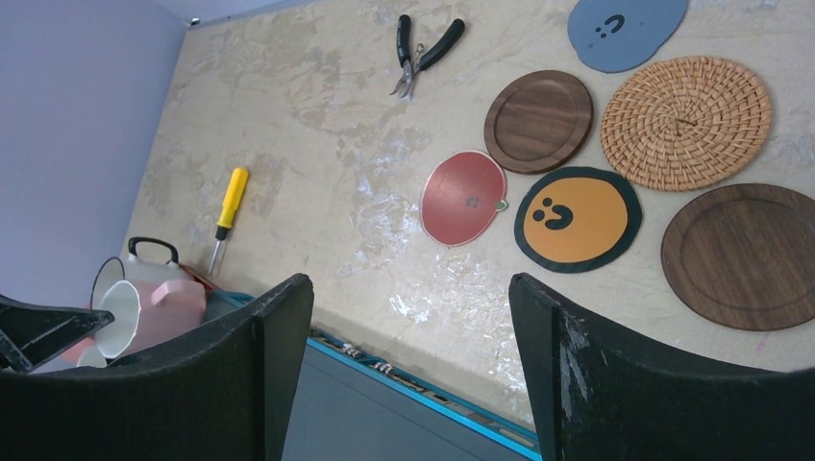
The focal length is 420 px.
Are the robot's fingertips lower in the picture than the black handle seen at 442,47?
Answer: yes
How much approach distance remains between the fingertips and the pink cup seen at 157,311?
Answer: ~13.4 centimetres
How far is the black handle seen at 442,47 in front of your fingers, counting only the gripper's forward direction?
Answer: ~31.7 centimetres
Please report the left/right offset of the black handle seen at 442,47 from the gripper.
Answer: 2.8 centimetres to the right
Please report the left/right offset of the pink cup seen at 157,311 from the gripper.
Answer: 27.5 centimetres to the left
